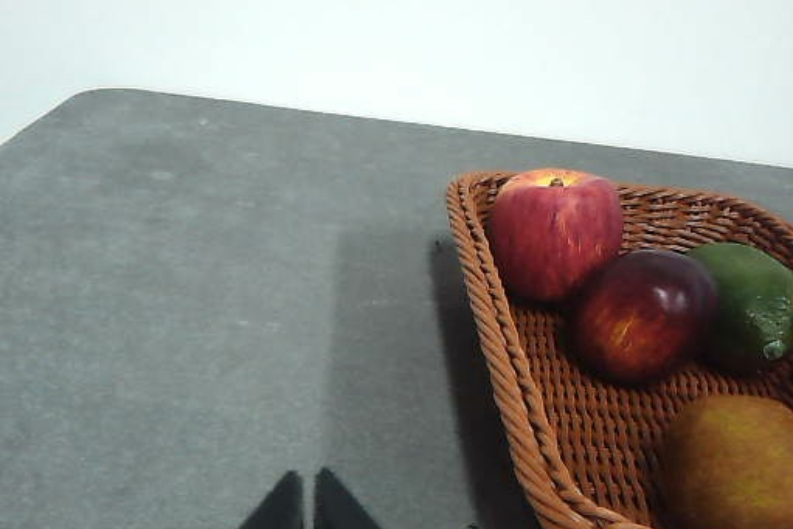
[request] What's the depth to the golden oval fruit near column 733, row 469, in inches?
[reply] 9.4
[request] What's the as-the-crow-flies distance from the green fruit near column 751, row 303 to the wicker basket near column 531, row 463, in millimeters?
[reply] 188
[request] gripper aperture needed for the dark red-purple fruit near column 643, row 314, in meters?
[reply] 0.068
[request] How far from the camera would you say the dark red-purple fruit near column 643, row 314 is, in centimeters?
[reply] 31.2
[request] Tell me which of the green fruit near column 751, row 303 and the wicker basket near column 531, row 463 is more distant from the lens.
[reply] green fruit
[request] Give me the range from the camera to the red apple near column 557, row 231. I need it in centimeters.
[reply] 35.8
